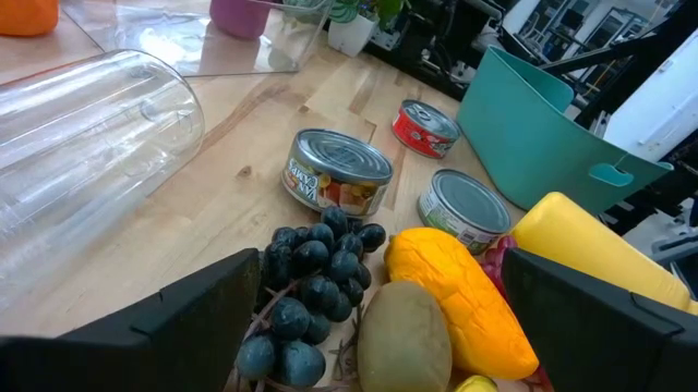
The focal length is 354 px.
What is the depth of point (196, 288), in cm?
7.6
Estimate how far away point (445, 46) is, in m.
0.681
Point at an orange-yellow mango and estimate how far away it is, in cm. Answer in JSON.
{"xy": [458, 288], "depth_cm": 21.2}
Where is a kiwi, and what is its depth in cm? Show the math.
Pixel: (403, 333)
Edges: (359, 336), (448, 336)
Apparent span = 448 - 359 = 89 px
Physical span ~ 4.7 cm
Depth = focal length * physical span / apparent span = 354 * 4.7 / 89 = 18.7 cm
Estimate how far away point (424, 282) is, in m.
0.221
